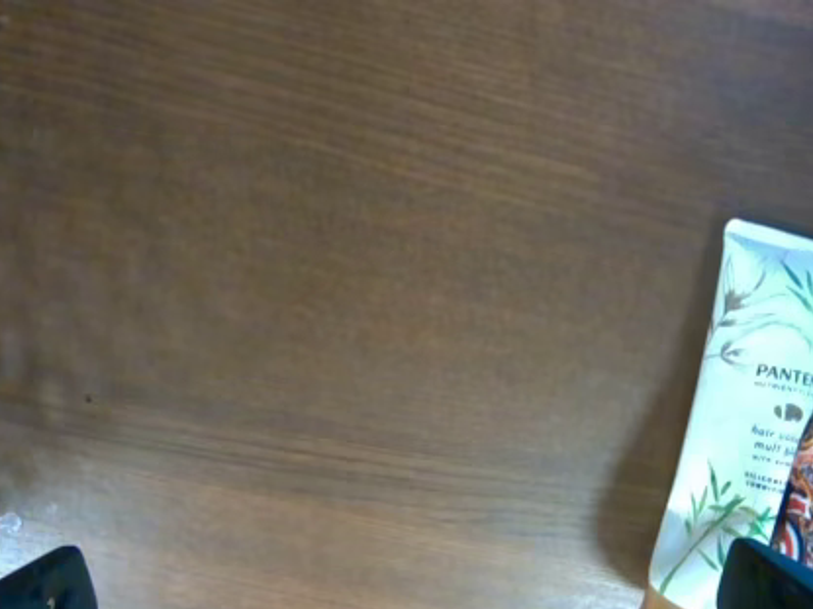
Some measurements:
Operator: How far does the TCP still need to travel forward to reach the level of the tube seen at <794, 282>?
Robot: 21.1 cm more.
Operator: does the gripper need to shift left to line up with the tube seen at <794, 282>
Return a boolean.
Robot: false
